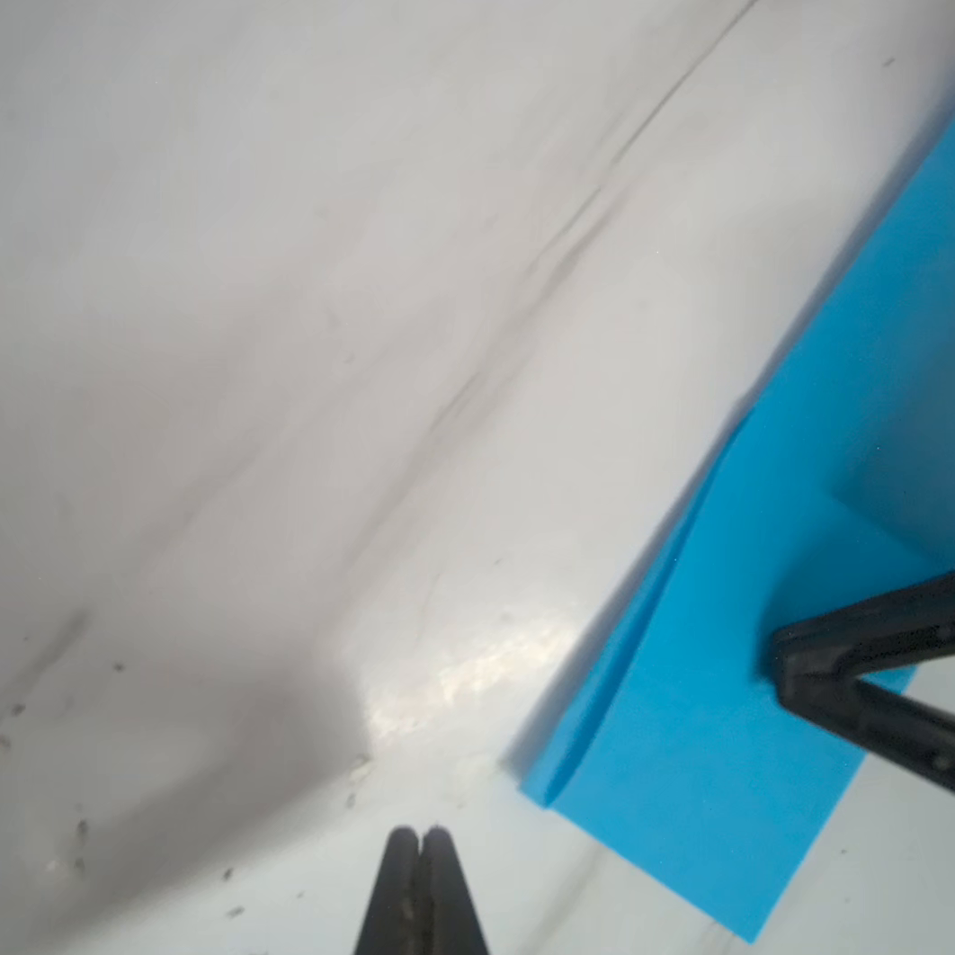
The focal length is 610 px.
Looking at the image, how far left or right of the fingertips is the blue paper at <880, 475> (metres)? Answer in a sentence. The left/right gap between the gripper fingers and the blue paper at <880, 475> measures 0.118 m right.
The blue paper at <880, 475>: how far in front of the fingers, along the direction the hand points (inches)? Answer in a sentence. The forward distance from the fingertips along the tool axis to the blue paper at <880, 475> is 3.1 in.
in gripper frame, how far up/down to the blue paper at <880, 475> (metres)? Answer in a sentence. The gripper's vertical error to the blue paper at <880, 475>, expressed in its own frame, is 0.029 m up.
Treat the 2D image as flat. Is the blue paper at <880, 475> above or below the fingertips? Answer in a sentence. The blue paper at <880, 475> appears above the fingertips in the 2D image.
